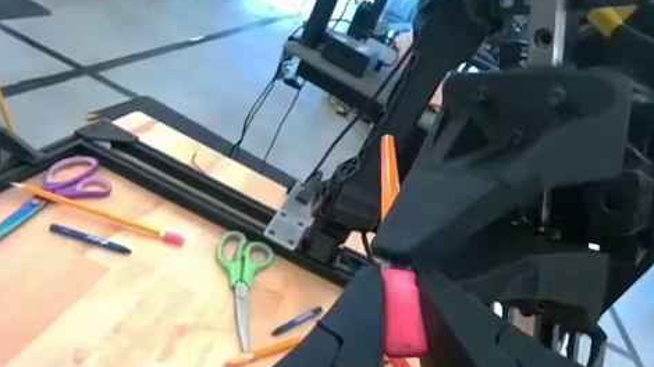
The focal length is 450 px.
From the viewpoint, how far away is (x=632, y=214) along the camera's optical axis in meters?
0.140

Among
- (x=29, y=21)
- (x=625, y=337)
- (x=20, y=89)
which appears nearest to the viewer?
(x=20, y=89)

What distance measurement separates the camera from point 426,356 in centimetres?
8.6

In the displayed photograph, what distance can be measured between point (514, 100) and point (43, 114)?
250.7 centimetres

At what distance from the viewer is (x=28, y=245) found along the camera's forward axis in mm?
494

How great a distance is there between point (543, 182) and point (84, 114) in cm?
257.7

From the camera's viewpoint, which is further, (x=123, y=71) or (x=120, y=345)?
(x=123, y=71)

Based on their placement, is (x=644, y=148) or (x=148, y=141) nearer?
(x=644, y=148)

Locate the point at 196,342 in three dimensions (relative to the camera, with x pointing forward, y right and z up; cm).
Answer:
(47.6, -13.7, -16.9)

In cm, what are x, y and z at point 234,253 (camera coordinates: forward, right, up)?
(61.0, -12.3, -9.5)

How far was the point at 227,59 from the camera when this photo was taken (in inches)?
146.87

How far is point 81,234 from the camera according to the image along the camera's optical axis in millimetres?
529

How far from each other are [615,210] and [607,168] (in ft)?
0.103

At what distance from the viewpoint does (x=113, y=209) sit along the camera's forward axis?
0.591m

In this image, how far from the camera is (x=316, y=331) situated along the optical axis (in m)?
0.072

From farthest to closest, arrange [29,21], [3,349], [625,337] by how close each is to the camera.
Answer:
1. [29,21]
2. [625,337]
3. [3,349]

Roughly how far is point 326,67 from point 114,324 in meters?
0.752

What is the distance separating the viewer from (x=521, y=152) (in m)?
0.126

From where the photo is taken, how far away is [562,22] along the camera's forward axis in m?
0.139

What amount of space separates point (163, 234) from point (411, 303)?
1.783 feet

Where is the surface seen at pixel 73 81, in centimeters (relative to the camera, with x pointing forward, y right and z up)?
(255.9, -136.7, 54.8)

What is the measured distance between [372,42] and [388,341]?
105.9cm

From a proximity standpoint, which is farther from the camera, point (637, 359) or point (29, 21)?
point (29, 21)
